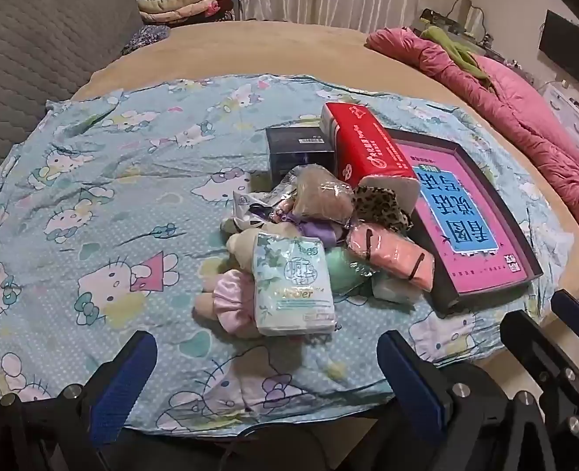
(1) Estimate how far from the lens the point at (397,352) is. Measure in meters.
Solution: Maybe 0.093 m.
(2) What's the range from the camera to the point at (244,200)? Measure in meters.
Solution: Its depth is about 0.258 m.
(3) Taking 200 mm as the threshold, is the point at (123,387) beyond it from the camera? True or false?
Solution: False.
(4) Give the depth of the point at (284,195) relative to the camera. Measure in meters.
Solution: It's 0.271 m away.
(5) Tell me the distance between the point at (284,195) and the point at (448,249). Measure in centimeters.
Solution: Roughly 21.8 cm in a straight line.
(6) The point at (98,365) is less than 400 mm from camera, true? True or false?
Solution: True.
